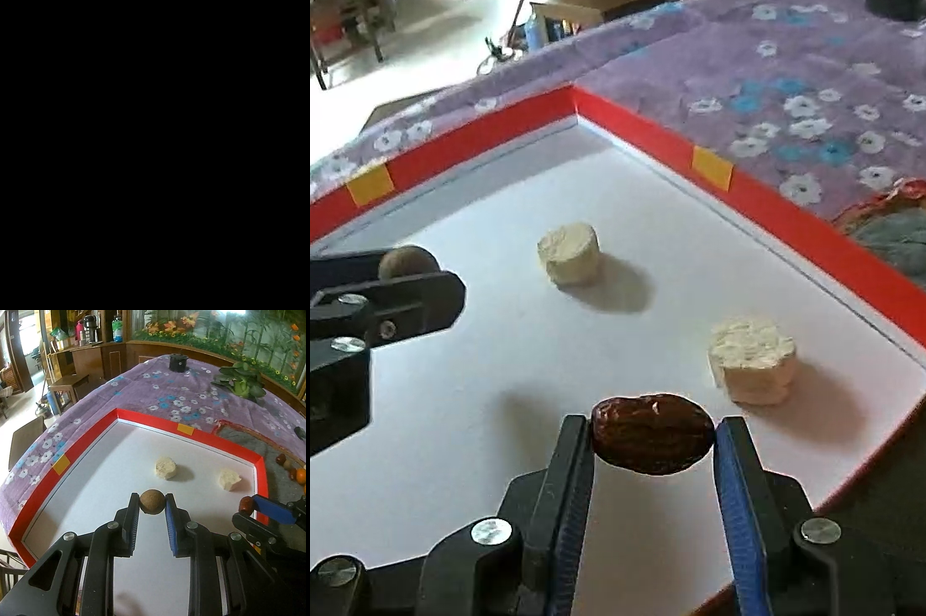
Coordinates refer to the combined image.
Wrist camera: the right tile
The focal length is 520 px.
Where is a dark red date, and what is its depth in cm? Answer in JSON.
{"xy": [653, 435], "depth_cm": 11.6}
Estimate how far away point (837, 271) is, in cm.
18.8
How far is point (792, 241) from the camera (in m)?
0.203
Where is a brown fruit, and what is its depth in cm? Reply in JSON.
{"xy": [409, 261], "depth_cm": 15.2}
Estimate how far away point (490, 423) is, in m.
0.168
